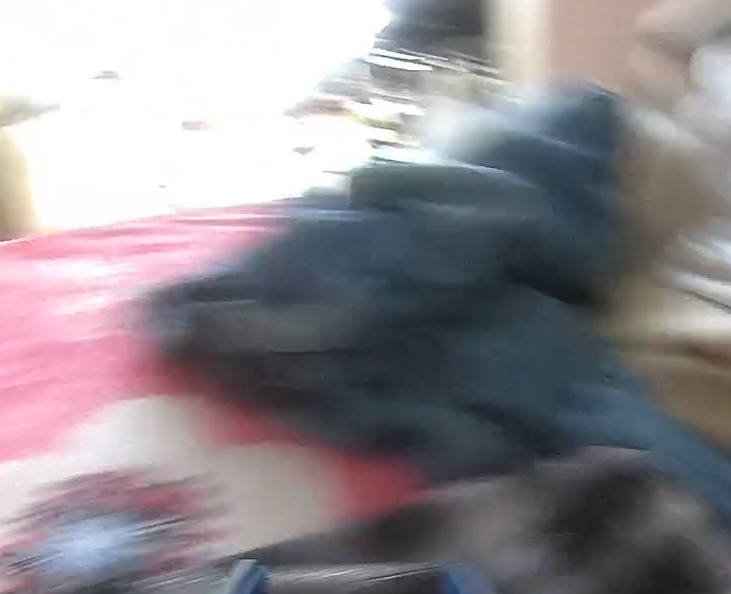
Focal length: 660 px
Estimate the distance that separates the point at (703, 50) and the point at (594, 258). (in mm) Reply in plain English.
The distance from the point at (703, 50) to the point at (594, 258) is 147 mm.
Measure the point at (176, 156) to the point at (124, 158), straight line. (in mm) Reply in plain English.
The estimated distance from the point at (124, 158) to the point at (176, 156) is 193 mm.
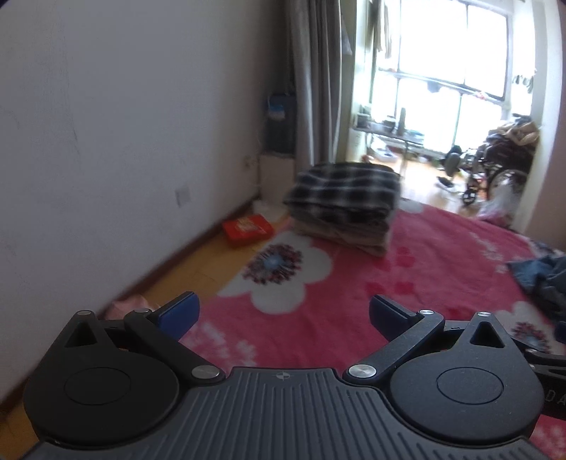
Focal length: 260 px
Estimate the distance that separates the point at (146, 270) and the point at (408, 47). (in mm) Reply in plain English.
The distance from the point at (146, 270) to the point at (408, 47) is 3239 mm.
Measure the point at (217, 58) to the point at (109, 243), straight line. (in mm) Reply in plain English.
The estimated distance from the point at (109, 243) to the point at (217, 58) is 932 mm.
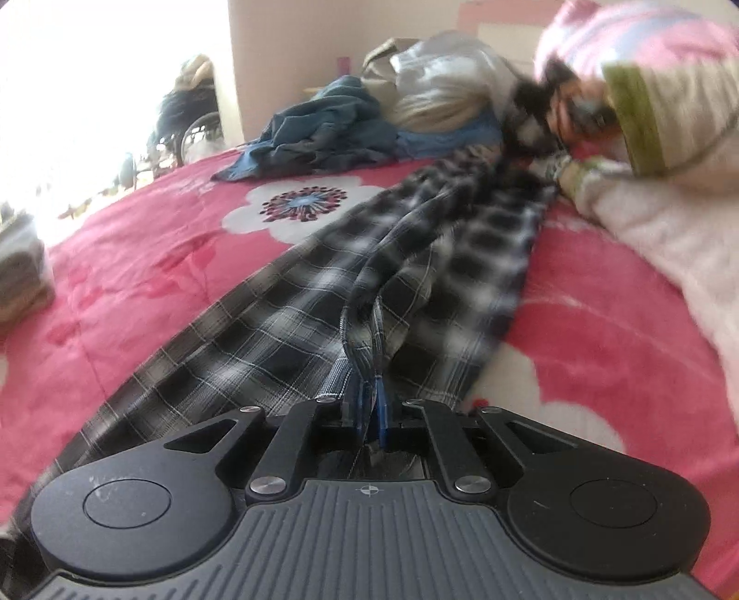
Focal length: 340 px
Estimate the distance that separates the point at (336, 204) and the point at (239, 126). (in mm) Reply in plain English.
The distance from the point at (336, 204) to the point at (239, 126) is 1535 mm.
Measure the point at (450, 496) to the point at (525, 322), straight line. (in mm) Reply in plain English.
The estimated distance from the point at (525, 322) to the point at (450, 496) is 226 mm.
